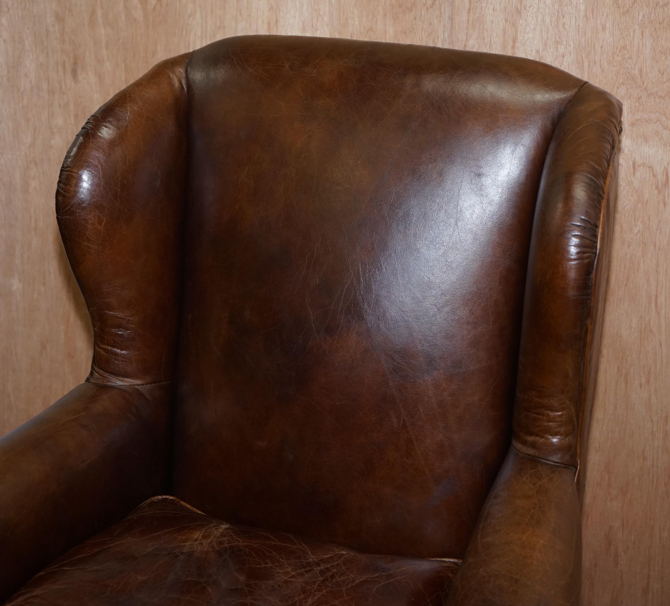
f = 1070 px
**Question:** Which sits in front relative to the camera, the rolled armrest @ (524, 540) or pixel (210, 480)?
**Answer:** The rolled armrest @ (524, 540).

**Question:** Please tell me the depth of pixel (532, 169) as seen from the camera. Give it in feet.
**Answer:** Roughly 4.2 feet.

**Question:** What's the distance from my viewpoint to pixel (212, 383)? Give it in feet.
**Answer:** Roughly 4.6 feet.

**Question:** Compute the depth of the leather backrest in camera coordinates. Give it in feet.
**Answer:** Roughly 4.3 feet.

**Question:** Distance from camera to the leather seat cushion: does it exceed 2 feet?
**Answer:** Yep.

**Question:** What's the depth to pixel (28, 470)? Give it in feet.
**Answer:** Roughly 4.0 feet.

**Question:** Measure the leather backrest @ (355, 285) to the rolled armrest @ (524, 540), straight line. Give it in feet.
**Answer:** Roughly 1.3 feet.

